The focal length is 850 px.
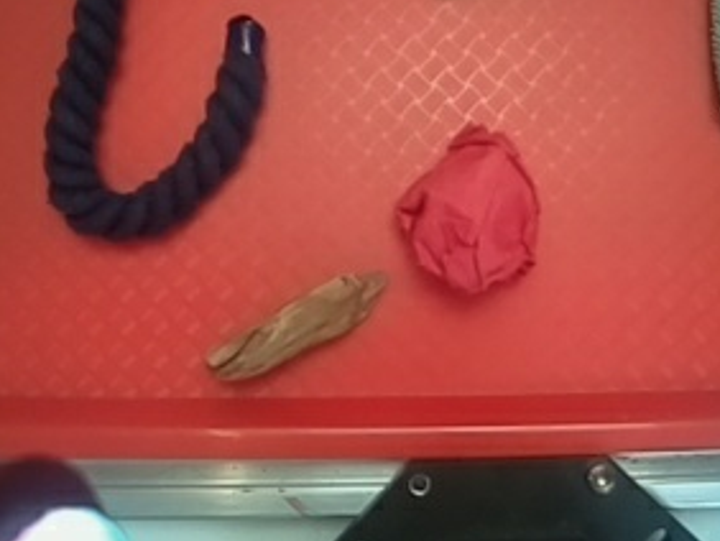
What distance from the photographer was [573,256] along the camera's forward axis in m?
0.291

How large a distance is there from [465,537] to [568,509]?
0.034m

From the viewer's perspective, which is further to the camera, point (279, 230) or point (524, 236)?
point (279, 230)

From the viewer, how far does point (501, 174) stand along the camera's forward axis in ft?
0.848

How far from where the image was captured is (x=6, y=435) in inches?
11.42

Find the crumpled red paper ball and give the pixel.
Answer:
(471,215)

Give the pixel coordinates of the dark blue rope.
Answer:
(88, 70)

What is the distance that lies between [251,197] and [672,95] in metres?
0.154

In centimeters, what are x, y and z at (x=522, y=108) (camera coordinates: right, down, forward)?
(5.7, -5.7, 29.3)

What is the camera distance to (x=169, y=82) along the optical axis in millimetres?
302

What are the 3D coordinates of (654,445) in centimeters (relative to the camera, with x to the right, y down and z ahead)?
(9.7, 5.8, 27.3)

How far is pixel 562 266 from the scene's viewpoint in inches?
11.47

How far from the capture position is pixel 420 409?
0.286 metres

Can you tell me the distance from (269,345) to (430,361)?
0.056 metres

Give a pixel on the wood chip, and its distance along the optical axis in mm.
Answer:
(294, 327), 279 mm

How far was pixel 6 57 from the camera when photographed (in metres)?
0.306

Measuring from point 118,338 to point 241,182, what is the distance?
0.223 ft

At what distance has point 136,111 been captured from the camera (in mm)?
302

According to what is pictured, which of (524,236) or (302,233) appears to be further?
(302,233)
